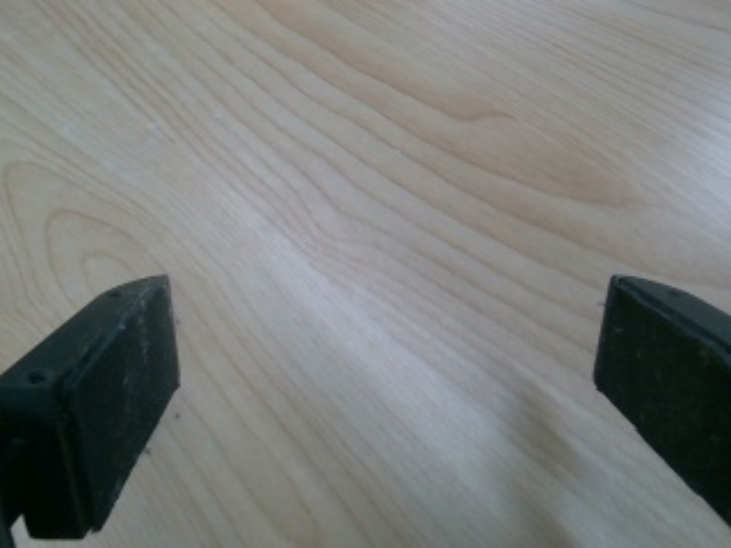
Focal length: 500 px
what depth is the surface at (x=355, y=243) at
Answer in cm. Number only.
14.4

What depth would a depth sensor at the camera report for the surface at (x=387, y=526)? Answer in cm. Number only.
10.9

Quick sanity check: the surface at (x=723, y=183) more than 30cm out from the camera?
no

How far is the surface at (x=307, y=366) from me, looking through this camera? Answer in cm. Number only.
12.6

If you measured straight from the surface at (x=17, y=252) to the surface at (x=716, y=76) with a ruler, what would you get? Answer in cm. Number only.
23.5

Is the surface at (x=467, y=174) less than 29cm away from where the picture was taken?
yes

is the camera less than 9cm away from the surface at (x=17, y=252)
no

